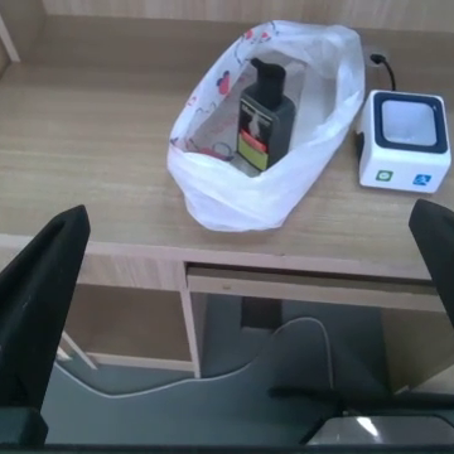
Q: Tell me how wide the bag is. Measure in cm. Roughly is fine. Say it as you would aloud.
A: Seventeen centimetres.
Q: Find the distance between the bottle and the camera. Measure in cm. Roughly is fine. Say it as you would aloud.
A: Forty-five centimetres.
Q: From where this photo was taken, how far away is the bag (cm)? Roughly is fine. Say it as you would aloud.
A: Forty-three centimetres.
